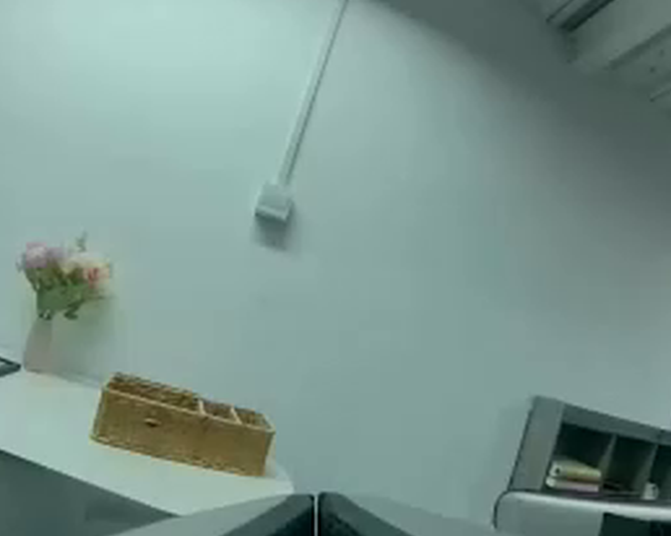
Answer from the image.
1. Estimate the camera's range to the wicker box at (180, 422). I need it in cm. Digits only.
61.5
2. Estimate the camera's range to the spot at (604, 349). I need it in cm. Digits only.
142.5
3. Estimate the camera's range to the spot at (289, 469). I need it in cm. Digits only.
102.1
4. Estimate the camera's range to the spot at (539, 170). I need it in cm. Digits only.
144.0
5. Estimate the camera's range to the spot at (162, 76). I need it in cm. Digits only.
109.1
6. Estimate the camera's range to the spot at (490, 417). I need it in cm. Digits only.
122.9
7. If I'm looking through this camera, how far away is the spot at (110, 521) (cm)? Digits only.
41.6
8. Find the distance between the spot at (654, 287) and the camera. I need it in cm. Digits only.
157.5
